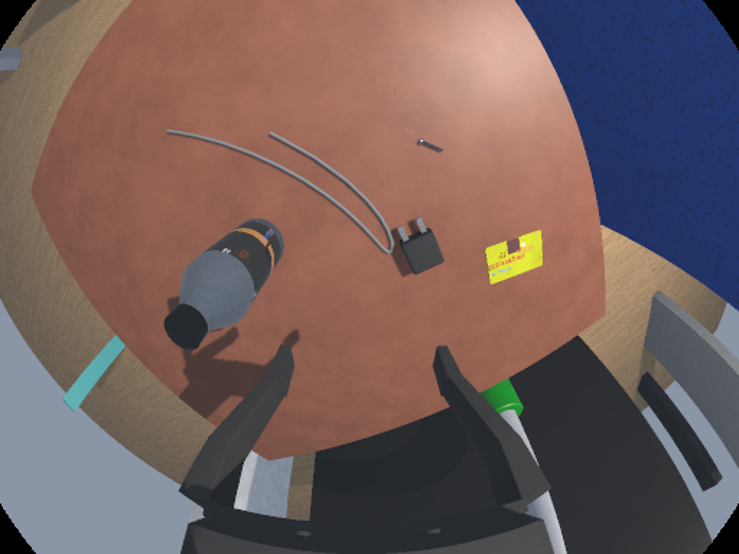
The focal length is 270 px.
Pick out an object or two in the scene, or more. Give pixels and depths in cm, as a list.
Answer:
- bottle [224, 282]: 17.7 cm
- card [514, 256]: 31.4 cm
- charger [420, 248]: 28.6 cm

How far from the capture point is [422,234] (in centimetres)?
28.5

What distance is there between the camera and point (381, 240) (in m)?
0.301

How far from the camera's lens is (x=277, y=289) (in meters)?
0.325

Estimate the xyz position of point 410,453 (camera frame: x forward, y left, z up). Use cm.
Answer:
(58.3, -10.5, -45.3)

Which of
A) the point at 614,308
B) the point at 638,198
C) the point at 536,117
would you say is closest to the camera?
the point at 536,117

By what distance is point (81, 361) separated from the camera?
1304 mm

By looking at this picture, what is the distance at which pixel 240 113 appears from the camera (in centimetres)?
22.9

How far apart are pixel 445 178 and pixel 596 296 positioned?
1.165 feet

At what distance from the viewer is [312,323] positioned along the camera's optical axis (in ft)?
1.148

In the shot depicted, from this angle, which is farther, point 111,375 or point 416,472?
point 111,375

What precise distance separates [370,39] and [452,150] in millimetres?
150

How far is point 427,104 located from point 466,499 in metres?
0.691

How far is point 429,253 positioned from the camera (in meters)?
0.288

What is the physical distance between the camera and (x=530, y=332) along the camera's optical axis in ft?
1.234

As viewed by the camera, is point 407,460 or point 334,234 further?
point 407,460

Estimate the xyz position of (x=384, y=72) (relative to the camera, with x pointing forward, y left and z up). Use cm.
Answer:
(21.9, -1.5, 20.7)

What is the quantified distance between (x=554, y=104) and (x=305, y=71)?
0.955ft
